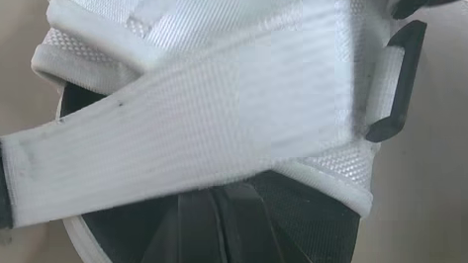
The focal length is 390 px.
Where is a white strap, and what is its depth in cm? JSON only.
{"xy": [258, 101], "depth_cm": 8.1}
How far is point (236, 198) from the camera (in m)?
0.076
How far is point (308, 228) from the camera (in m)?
0.100
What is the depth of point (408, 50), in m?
0.085
